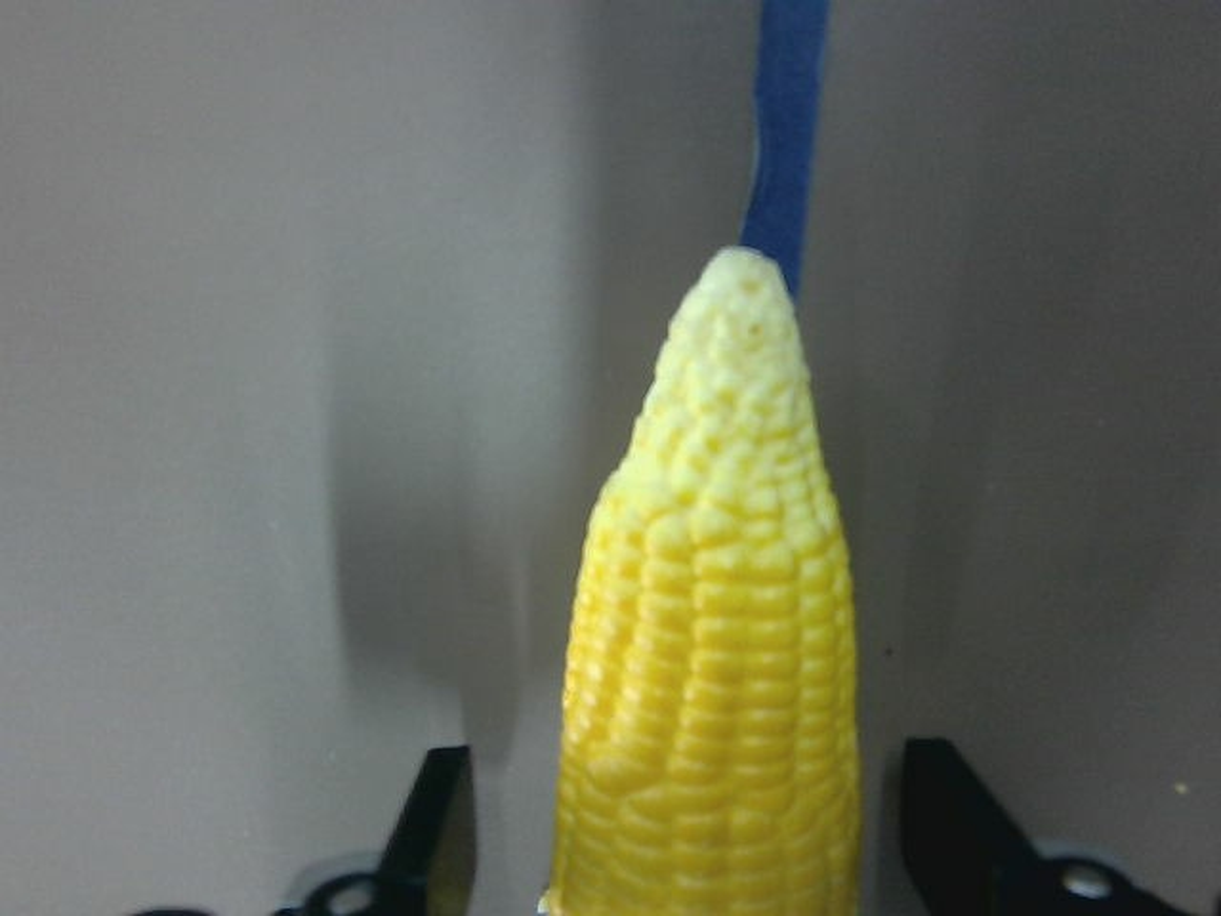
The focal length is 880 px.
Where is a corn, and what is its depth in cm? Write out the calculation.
Location: (710, 781)
Edge pixels: (579, 582), (849, 582)
Size in the image = 849 - 579 = 270 px
Real size ≈ 3.6 cm
Depth = focal length · real size / size in the image = 880 · 3.6 / 270 = 11.7 cm
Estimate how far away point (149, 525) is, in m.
0.164
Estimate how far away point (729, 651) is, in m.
0.109
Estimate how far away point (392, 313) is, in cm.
15.2
